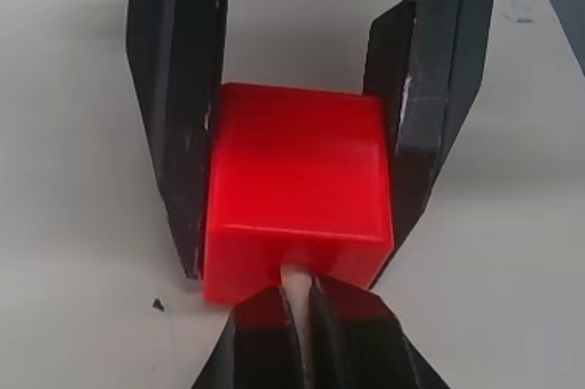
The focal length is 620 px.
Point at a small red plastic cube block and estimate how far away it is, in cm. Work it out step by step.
Position in the image: (298, 157)
Opposite edges: (210, 192), (389, 204)
Size in pixels = sqrt((389 - 210)**2 + (204 - 192)**2) = 179 px
Real size ~ 2.8 cm
Depth = focal length * real size / size in pixels = 620 * 2.8 / 179 = 9.7 cm
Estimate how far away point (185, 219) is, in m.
0.102
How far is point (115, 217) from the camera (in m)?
0.121
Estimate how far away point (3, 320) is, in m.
0.110
